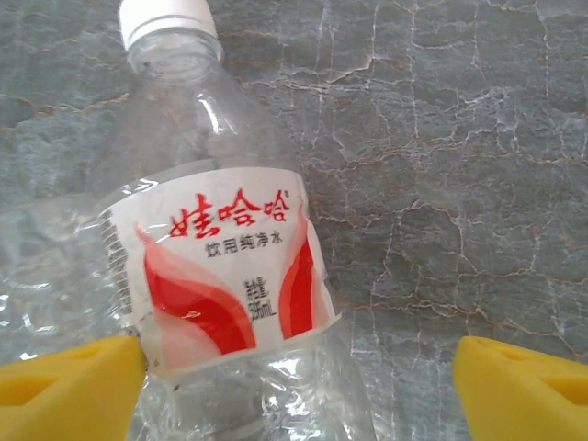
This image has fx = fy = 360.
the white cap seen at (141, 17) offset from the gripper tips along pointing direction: 6 cm
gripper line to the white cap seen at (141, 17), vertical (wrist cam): up by 8 cm
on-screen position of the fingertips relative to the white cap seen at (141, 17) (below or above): below
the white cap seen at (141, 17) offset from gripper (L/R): left by 5 cm
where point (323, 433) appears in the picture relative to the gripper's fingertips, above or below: below
